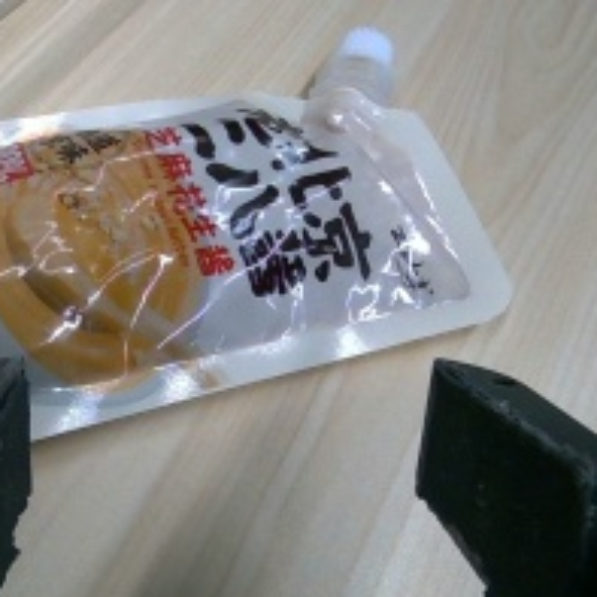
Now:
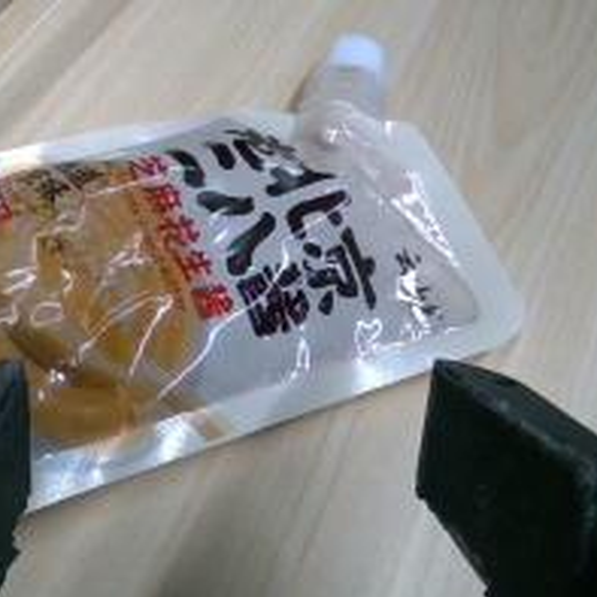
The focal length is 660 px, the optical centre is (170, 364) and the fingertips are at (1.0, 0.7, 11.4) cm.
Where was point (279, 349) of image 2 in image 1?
[275, 309]
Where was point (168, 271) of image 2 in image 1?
[175, 231]
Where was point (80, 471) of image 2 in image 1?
[82, 407]
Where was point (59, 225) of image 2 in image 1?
[76, 185]
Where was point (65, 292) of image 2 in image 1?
[78, 243]
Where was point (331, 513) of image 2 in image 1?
[315, 466]
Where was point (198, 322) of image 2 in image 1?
[200, 279]
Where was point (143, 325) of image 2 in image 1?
[149, 278]
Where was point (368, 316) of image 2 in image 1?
[361, 286]
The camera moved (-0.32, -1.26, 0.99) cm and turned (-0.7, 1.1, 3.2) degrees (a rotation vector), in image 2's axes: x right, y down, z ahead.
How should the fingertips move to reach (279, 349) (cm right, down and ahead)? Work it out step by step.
In image 1: (275, 309)
Lens distortion: small
Corrected for the turn = (275, 309) rotated by (0.7, -1.1, -3.2) degrees = (259, 296)
Disparity in y = 296 − 349 = -53 px
Pixels from centre = 296 − 364 = -68 px
Depth = (focal length × move down − pixels from centre × move ahead) ÷ disparity = (660 × (-1.26) − (-68) × 0.99) ÷ (-53) = (-831.6 − (-67.32)) ÷ (-53) = -764.28 ÷ (-53) = 14.4 cm
Right of the camera = (x − centre x) × depth ÷ focal length = (279 − 170) × 14.4 ÷ 660 = 2.4 cm
Down from the camera = (y − centre y) × depth ÷ focal length = (349 − 364) × 14.4 ÷ 660 = -0.3 cm
Offset = (right, down, depth) − fingertips = (2.4, -0.3, 14.4) − (1.0, 0.7, 11.4) = (1.4, -1.0, 3.0) cm
Between the fingers? no
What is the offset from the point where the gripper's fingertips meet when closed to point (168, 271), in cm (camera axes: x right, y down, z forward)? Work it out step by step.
In image 1: (175, 231)
Lens distortion: small
Corrected for the turn = (175, 231) rotated by (0.7, -1.1, -3.2) degrees = (155, 223)
Disparity in y = 223 − 271 = -48 px
Pixels from centre = 223 − 364 = -141 px
Depth = (focal length × move down − pixels from centre × move ahead) ÷ disparity = (660 × (-1.26) − (-141) × 0.99) ÷ (-48) = (-831.6 − (-139.59)) ÷ (-48) = -692.01 ÷ (-48) = 14.4 cm
Right of the camera = (x − centre x) × depth ÷ focal length = (168 − 170) × 14.4 ÷ 660 = 0.0 cm
Down from the camera = (y − centre y) × depth ÷ focal length = (271 − 364) × 14.4 ÷ 660 = -2.0 cm
Offset = (right, down, depth) − fingertips = (0.0, -2.0, 14.4) − (1.0, 0.7, 11.4) = (-1.0, -2.7, 3.0) cm
Between the fingers? no
